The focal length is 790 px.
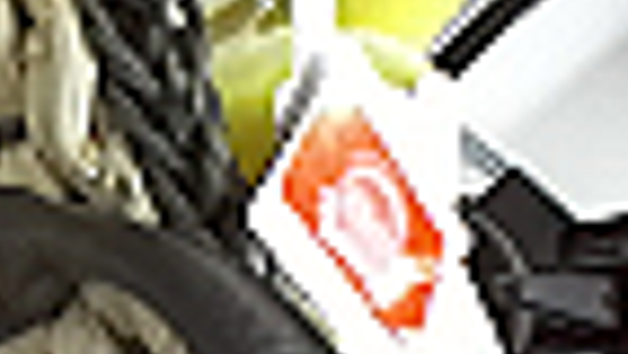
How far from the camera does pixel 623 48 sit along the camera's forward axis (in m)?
4.13

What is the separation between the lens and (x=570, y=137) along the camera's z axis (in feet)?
13.28

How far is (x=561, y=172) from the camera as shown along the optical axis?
4.01 metres

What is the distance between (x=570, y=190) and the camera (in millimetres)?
3990
